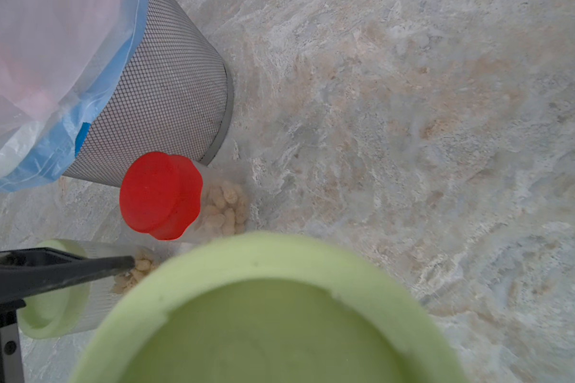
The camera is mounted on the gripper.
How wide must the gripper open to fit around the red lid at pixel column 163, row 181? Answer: 2.8 in.
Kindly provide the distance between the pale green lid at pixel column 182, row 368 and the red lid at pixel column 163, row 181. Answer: 8.3 in.
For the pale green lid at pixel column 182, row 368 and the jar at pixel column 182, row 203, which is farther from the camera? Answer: The jar.
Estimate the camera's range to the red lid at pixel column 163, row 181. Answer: 10.5 in.
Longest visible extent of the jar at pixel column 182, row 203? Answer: 5.2 in.
